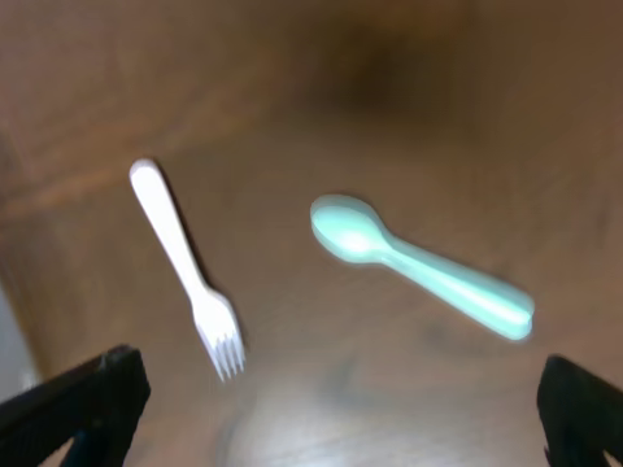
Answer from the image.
Would the fork near (x=214, y=318) have to move leftward in the picture to reach its centre? no
Hooking the fork near (x=214, y=318) and towing it leftward across the picture would take it which way, toward the centre or away from the centre? away from the centre
If the picture were flipped upside down, would the light green spoon near (x=353, y=234) be above the fork near (x=214, y=318)? no
